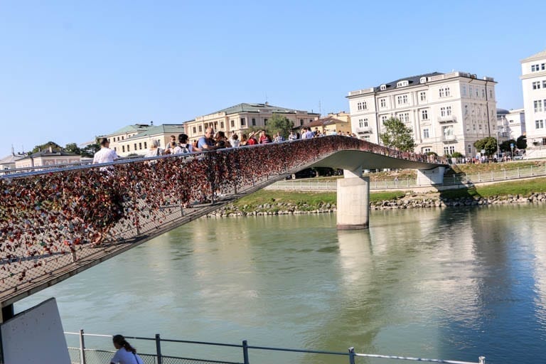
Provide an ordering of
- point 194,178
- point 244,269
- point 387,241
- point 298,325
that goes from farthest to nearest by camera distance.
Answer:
point 387,241 → point 244,269 → point 298,325 → point 194,178

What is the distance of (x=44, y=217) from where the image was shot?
8938 millimetres

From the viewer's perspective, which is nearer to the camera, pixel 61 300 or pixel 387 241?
pixel 61 300

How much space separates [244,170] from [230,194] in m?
1.63

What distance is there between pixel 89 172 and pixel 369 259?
2141 cm

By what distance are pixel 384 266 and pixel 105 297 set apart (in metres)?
12.2

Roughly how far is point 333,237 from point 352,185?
619 cm

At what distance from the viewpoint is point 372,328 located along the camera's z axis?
17.7 m

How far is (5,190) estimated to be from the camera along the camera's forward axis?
830 centimetres

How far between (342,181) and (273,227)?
7.68 meters

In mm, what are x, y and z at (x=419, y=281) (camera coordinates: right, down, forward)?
(5614, 3839, 23266)

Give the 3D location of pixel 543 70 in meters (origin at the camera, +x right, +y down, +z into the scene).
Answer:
(31.28, -12.86, 70.00)

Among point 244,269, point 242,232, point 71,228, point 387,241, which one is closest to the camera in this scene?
point 71,228

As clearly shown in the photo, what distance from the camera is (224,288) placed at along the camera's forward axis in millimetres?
24500

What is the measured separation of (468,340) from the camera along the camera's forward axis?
1562 cm

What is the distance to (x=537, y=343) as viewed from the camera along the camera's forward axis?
15.1m

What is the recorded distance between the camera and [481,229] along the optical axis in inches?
1441

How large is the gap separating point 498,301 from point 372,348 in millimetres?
5517

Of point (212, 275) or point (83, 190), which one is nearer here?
point (83, 190)

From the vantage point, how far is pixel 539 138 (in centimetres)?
7075

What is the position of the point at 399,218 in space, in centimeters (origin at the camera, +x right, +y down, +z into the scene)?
(1015, 293, 4841)

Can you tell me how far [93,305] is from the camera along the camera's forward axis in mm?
22969

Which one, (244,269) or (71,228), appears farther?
(244,269)
